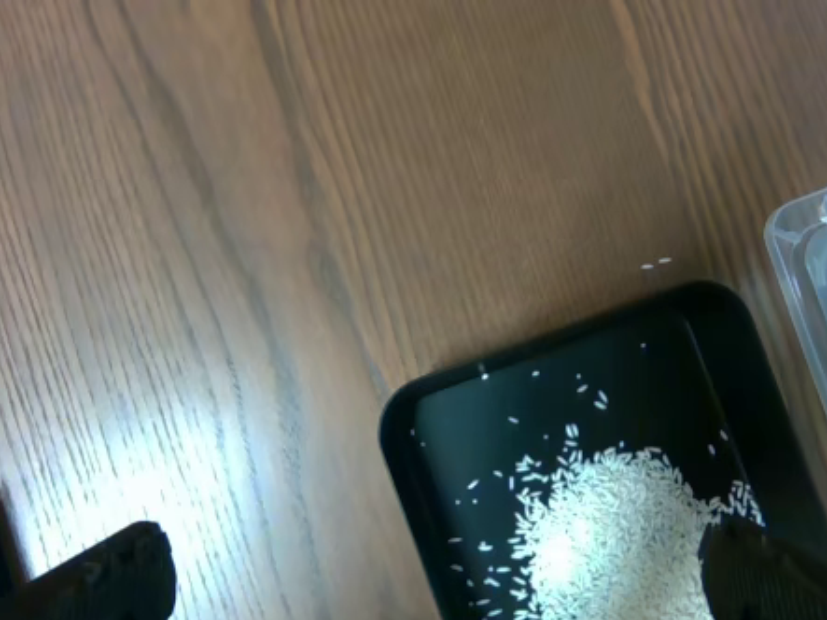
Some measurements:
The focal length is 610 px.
fingertip-to-black tray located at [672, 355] distance = 26.3 centimetres
